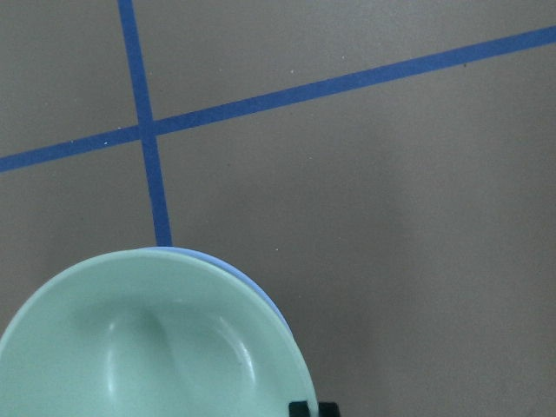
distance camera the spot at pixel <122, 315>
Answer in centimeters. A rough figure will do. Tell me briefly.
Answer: 20 centimetres, roughly.
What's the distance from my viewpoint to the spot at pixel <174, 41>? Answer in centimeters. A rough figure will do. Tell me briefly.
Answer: Depth: 26 centimetres.
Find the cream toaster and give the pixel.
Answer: I can't see the cream toaster here.
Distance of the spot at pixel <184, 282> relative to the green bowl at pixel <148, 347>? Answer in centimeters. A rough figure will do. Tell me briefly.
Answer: About 5 centimetres, straight-line.
